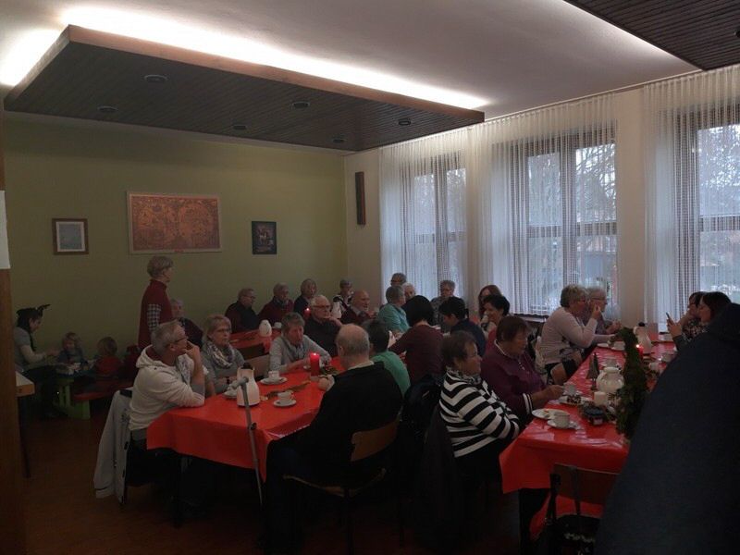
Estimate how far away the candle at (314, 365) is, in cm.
413.3
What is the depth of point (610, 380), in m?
3.140
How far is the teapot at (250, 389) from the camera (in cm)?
326.0
